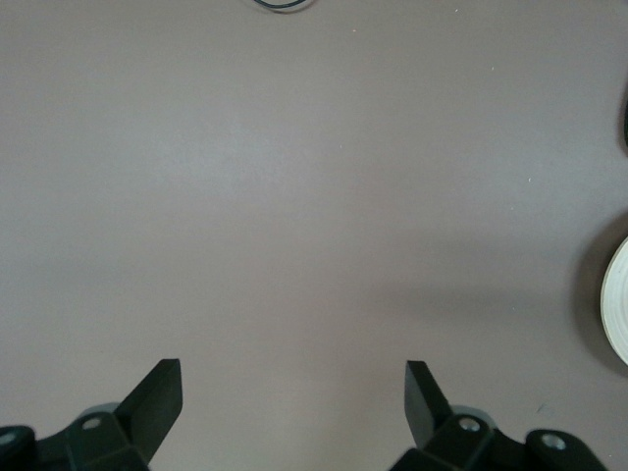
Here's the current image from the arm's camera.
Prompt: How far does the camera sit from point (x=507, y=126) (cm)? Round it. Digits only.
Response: 58

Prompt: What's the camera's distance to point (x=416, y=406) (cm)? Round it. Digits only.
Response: 13

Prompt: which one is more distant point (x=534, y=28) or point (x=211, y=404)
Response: point (x=211, y=404)

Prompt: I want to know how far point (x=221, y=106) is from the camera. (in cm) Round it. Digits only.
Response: 61

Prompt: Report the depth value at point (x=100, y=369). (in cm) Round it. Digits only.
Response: 68

